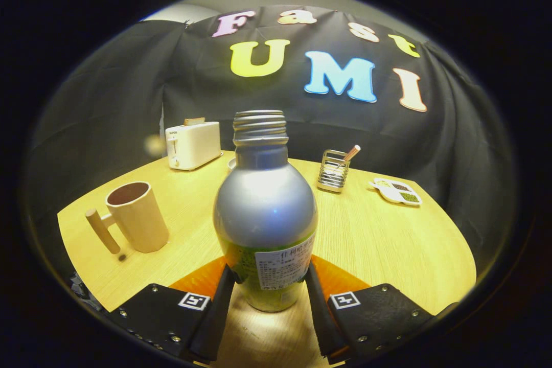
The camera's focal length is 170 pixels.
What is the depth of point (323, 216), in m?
0.30
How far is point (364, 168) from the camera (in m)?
0.67
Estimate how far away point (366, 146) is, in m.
0.62
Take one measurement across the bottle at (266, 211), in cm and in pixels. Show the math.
Actual size ≈ 5.4 cm
Endpoints: (213, 211), (316, 211)
Size in the image = 316 - 213 = 103 px
